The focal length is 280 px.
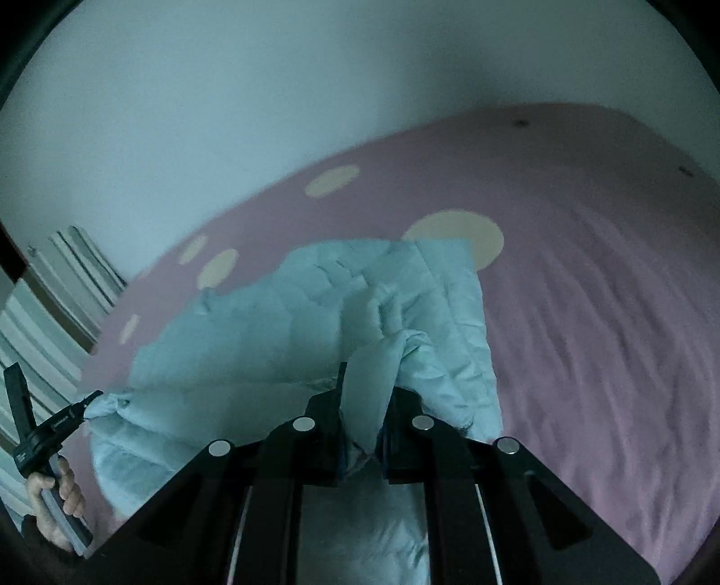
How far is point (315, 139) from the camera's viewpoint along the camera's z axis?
0.557 metres

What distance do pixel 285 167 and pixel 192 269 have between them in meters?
0.329

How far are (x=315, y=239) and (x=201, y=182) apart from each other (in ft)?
1.704

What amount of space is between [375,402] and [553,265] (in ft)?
0.686

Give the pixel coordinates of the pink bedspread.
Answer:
(607, 315)

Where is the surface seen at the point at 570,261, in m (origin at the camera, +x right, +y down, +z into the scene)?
(0.184, -0.039, 0.197)

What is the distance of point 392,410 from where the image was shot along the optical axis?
89 mm

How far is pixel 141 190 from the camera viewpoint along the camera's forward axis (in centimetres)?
60.2

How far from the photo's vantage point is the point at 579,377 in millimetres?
144

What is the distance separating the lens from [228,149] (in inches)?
21.92

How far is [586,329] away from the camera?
0.523 feet

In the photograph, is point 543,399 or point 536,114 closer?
point 543,399

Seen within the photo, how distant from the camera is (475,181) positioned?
0.317m

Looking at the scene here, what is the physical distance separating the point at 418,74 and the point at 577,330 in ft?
1.912

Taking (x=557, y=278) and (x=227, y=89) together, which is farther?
(x=227, y=89)

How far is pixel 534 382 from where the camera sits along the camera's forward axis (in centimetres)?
15.8

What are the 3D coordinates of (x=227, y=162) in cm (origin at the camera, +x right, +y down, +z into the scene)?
(-35.3, -36.4, 58.1)

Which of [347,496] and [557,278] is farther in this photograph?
[557,278]
